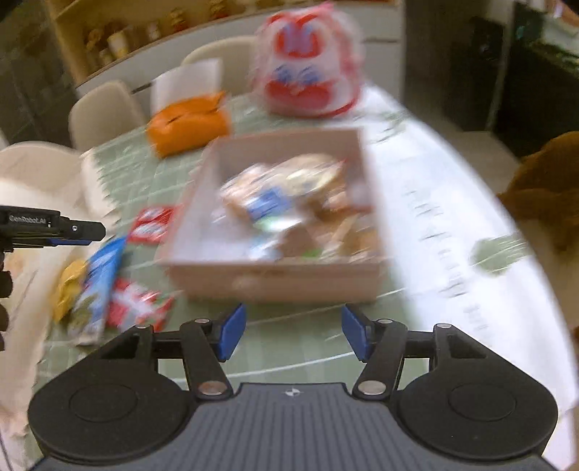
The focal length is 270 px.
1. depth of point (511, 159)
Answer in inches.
58.3 in
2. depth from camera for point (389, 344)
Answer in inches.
3.0 in
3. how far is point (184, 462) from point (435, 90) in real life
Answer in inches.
112.7 in
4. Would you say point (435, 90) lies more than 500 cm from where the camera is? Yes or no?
No
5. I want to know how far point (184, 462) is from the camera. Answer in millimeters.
32 mm
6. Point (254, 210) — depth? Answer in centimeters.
26.1 cm
